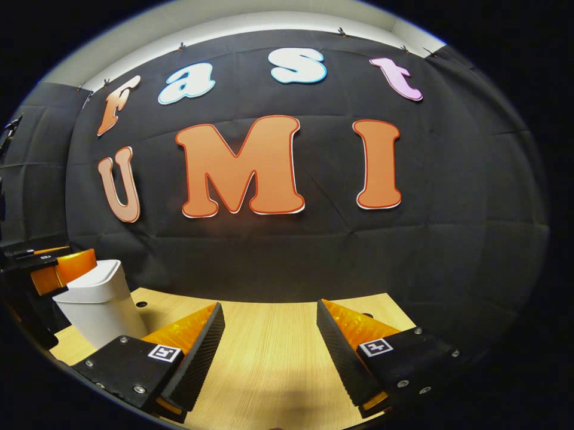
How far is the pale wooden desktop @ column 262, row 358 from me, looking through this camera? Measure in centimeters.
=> 34.7 centimeters or so.
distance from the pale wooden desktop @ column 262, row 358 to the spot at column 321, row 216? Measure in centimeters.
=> I get 47.7 centimeters.
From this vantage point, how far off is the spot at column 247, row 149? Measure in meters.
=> The depth is 0.499 meters.
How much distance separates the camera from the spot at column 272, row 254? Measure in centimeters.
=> The depth is 57.4 centimeters.
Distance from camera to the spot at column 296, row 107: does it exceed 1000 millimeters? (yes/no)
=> No.
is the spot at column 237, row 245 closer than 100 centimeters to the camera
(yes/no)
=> Yes.
